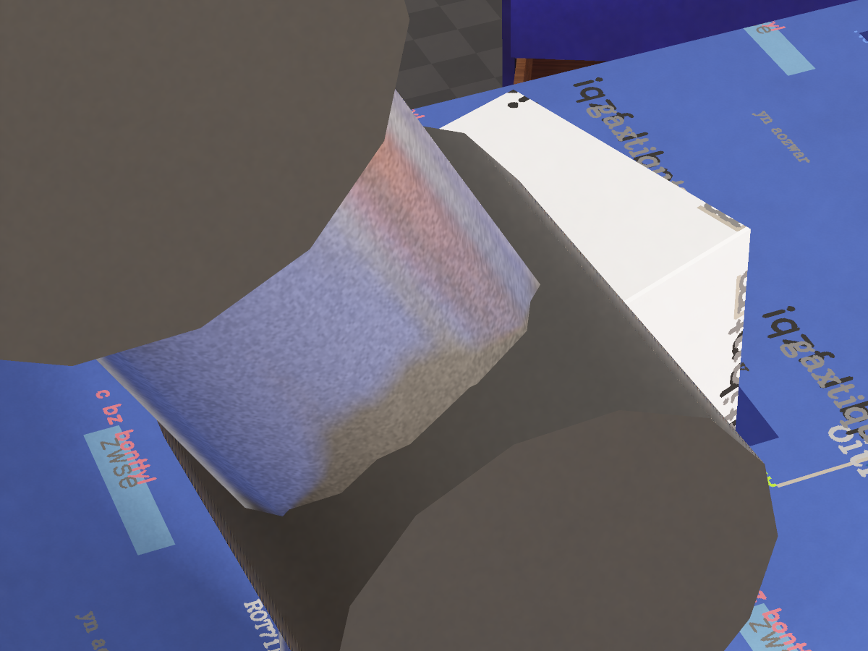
depth from camera for the surface at (74, 92)
1) 0.39m
2) 0.22m
1) 0.39m
What distance is the surface at (649, 408) from the camera at?
1) 0.92m
2) 0.27m
3) 0.50m
3) 0.50m
From the camera, how far is the surface at (497, 386)?
1) 0.50m
2) 0.33m
1) 0.50m
Nearer to camera: the surface at (60, 41), or the surface at (664, 343)?
1) the surface at (664, 343)
2) the surface at (60, 41)
2) the surface at (60, 41)
Which is the closer of the two, the surface at (689, 348) or the surface at (550, 39)?
1) the surface at (689, 348)
2) the surface at (550, 39)
1) the surface at (689, 348)
